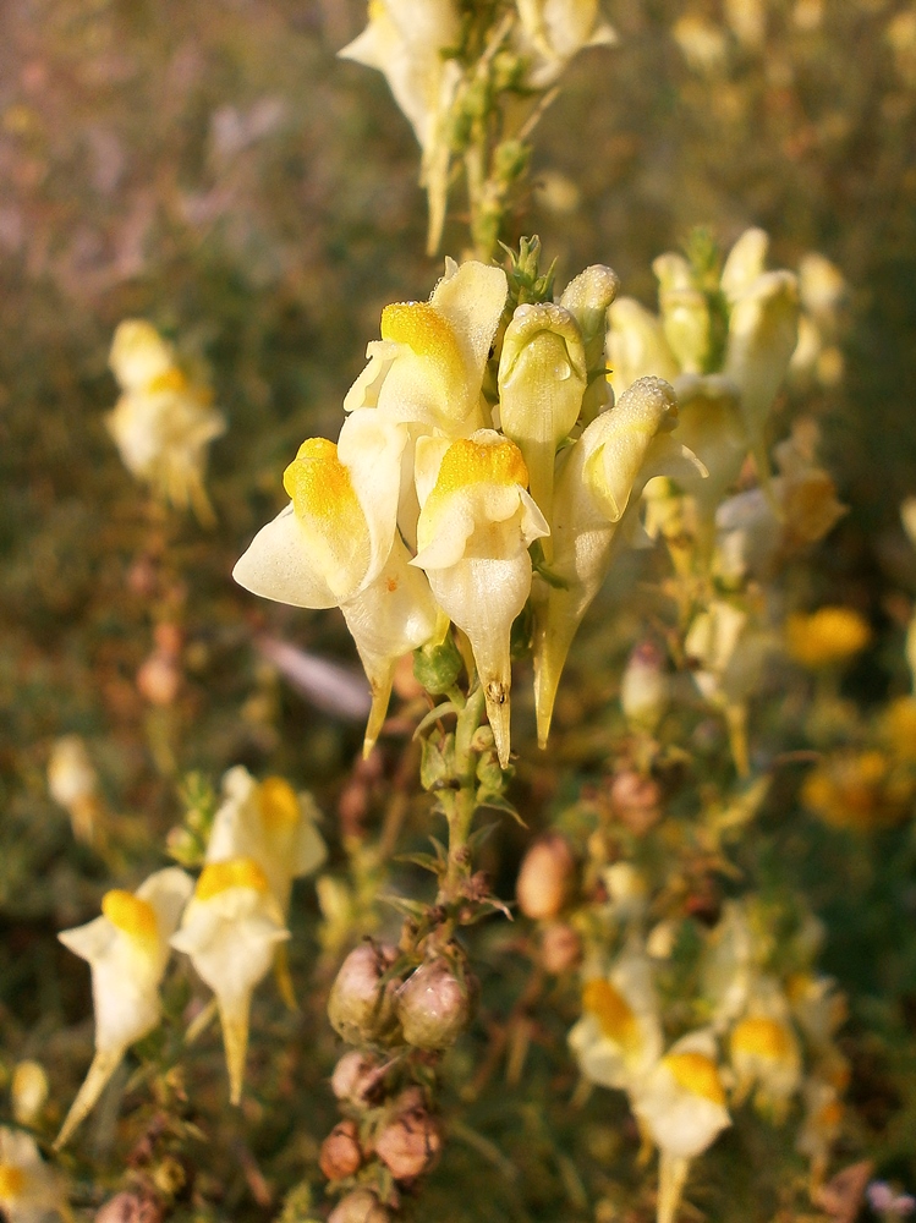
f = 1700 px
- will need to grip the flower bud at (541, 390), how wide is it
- 0.6 cm.
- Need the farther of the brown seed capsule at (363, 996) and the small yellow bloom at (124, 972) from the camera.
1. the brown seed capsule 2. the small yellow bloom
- 2
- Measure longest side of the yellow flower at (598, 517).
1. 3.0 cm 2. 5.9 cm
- 1
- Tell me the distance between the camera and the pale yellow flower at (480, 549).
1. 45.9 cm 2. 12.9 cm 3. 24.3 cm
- 2
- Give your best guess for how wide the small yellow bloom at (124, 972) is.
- 1.1 cm.
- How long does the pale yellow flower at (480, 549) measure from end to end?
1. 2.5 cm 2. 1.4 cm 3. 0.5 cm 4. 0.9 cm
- 1
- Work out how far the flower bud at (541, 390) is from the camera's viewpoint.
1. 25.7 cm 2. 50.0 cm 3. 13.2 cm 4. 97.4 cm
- 3
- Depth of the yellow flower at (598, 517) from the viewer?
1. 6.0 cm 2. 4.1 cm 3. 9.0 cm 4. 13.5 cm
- 4
